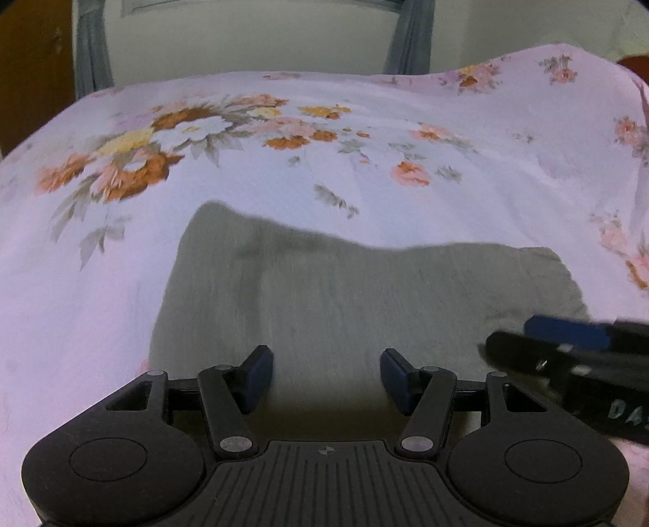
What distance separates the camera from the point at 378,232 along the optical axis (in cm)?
28.3

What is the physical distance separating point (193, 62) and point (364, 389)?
75.17 inches

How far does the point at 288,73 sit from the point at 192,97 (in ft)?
1.434

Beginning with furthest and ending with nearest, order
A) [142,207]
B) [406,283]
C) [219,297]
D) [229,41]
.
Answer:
1. [229,41]
2. [142,207]
3. [406,283]
4. [219,297]

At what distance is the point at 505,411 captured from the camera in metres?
0.064

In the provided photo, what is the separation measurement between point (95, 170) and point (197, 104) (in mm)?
316

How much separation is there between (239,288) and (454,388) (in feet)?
0.415

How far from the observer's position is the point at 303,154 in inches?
15.04

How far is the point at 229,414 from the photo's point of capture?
0.071m

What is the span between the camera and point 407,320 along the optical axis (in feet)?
0.549

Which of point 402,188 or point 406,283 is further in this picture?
point 402,188

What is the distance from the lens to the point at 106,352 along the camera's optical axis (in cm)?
16.3

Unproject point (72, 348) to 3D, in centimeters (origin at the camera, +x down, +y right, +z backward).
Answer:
(5.8, -18.1, -15.9)

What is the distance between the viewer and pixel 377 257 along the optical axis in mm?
199

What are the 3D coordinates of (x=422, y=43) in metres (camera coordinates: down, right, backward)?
(-1.343, 0.584, -1.447)

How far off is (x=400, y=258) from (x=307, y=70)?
1.806 metres

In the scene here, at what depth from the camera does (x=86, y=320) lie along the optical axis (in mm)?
179

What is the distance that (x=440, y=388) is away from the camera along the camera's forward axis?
0.275ft

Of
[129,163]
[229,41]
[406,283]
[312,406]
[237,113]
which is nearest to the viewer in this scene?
[312,406]

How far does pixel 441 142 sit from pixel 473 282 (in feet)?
1.294

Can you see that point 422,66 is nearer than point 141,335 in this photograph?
No

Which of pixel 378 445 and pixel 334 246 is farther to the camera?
pixel 334 246

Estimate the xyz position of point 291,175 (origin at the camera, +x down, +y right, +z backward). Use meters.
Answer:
(-0.101, -0.038, -0.342)
